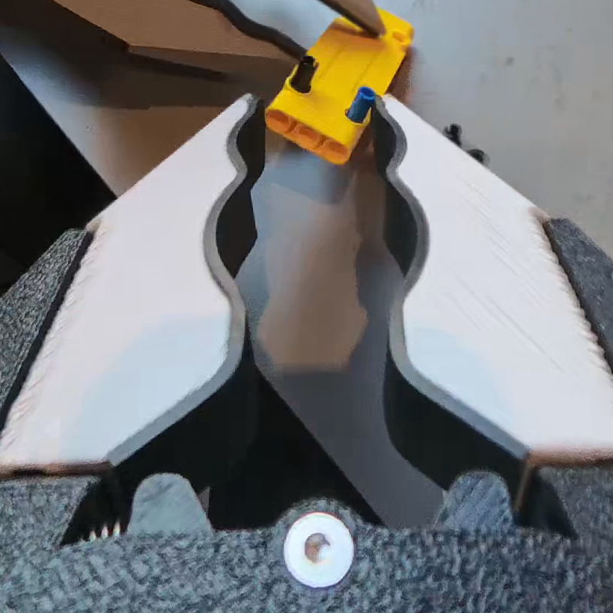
The estimated depth of pixel [578, 407] from the camera is 72 millimetres.
The camera sees the black pin @ [304, 72] at a depth of 142 millimetres.
The camera is separated from pixel [79, 56] by 207 millimetres.
Seen from the camera, of pixel [153, 288] and pixel [441, 41] the further one is pixel [441, 41].
The camera is separated from pixel [110, 560] by 58 millimetres.
The distance from the black pin @ [304, 72] to pixel [578, 407] is 104 millimetres.
Pixel [215, 108] sits 192 millimetres from the camera.
